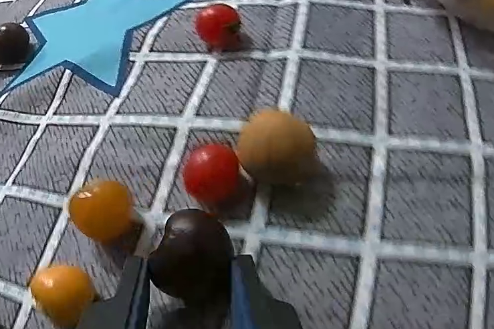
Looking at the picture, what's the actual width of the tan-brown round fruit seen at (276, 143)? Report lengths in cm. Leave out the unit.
2.6
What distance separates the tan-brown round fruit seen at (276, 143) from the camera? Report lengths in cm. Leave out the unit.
13.0
